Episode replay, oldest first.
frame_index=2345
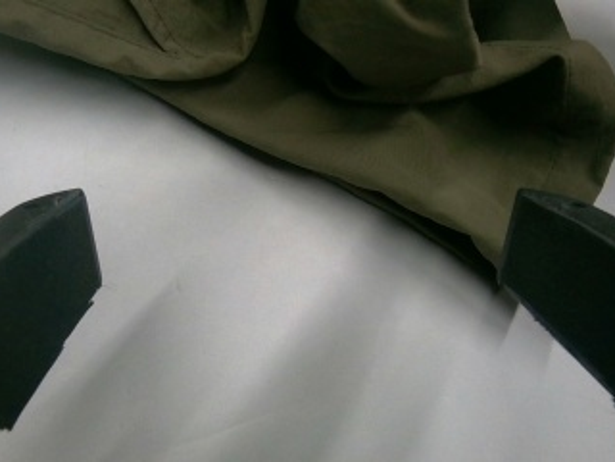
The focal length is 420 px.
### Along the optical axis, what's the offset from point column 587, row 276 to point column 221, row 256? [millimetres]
59 millimetres.

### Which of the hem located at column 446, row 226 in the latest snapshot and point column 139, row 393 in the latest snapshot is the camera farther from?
The hem located at column 446, row 226 in the latest snapshot.

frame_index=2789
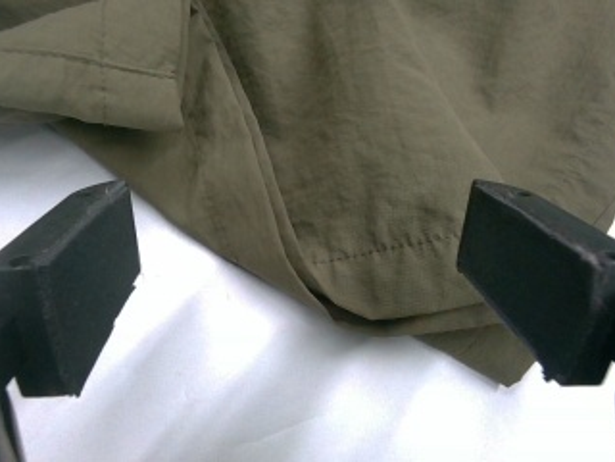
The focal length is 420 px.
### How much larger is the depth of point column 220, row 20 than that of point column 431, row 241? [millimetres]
22 millimetres.

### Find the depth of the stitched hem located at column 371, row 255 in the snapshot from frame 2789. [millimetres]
128 millimetres.

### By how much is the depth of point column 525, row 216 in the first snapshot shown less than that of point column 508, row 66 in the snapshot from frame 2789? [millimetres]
123 millimetres.

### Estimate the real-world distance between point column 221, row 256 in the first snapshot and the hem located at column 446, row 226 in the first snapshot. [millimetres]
85 millimetres.

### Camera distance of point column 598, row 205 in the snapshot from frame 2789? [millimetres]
179 millimetres.

